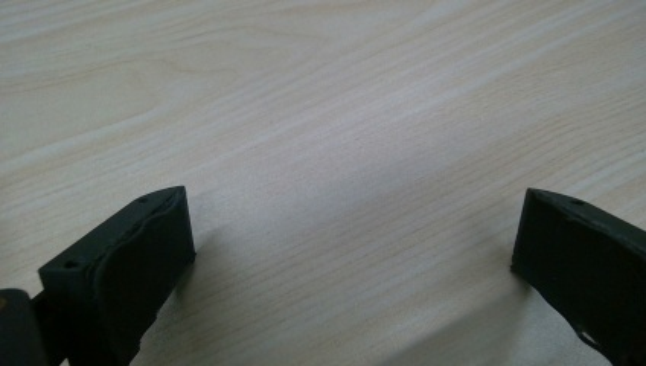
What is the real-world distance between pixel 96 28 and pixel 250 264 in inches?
4.86

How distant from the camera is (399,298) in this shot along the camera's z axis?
90mm

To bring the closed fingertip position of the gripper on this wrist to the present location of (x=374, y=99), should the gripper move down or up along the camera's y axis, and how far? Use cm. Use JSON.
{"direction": "up", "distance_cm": 3.7}

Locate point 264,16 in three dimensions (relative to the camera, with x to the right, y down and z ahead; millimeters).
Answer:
(-24, -71, 141)

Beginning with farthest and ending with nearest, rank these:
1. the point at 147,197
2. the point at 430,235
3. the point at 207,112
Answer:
the point at 207,112 > the point at 430,235 > the point at 147,197

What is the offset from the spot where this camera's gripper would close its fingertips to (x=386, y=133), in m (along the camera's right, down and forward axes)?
(0.012, -0.024, 0.002)

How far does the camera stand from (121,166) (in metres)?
0.109

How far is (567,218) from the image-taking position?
0.227ft

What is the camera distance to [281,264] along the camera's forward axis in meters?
0.095

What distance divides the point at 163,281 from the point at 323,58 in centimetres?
9.8

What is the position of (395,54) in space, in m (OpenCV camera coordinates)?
(0.029, -0.051, 0.131)

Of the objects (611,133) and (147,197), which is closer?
(147,197)

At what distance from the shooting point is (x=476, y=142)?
113 mm

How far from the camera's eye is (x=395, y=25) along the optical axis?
0.453 ft

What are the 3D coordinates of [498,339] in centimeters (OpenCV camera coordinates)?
(4.6, 4.1, 8.6)

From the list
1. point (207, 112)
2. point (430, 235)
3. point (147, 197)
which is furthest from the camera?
point (207, 112)

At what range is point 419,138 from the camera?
11.3cm

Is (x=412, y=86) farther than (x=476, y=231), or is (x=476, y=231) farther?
(x=412, y=86)

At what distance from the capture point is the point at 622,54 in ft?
0.430

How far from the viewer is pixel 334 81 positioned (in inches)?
4.90

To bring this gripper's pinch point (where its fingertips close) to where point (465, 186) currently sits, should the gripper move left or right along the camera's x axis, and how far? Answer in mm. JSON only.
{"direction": "right", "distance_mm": 35}

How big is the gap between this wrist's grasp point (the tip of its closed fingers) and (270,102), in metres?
0.047

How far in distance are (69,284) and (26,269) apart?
6.0cm

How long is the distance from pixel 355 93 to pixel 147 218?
8.3 centimetres

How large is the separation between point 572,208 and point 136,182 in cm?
11.9

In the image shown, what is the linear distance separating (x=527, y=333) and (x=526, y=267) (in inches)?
0.70

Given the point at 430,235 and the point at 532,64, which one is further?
the point at 532,64
